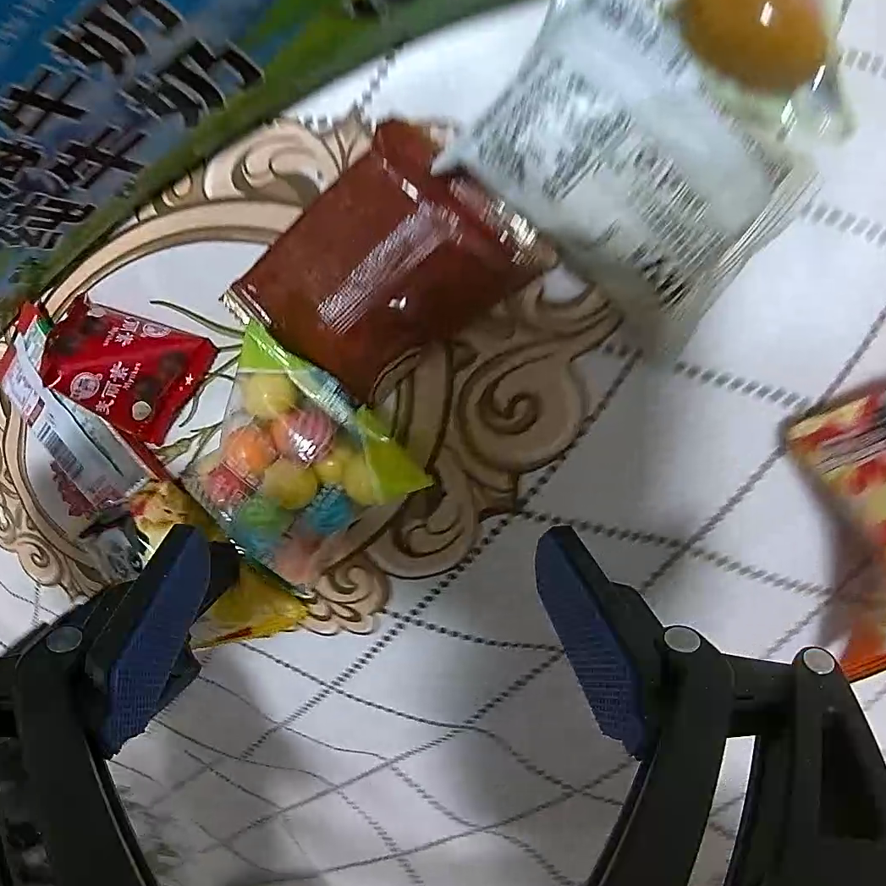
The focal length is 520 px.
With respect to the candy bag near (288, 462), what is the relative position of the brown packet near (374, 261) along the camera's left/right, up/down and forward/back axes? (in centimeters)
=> 3cm to the right, then 6cm up, then 1cm back
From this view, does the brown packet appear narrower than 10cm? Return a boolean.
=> True
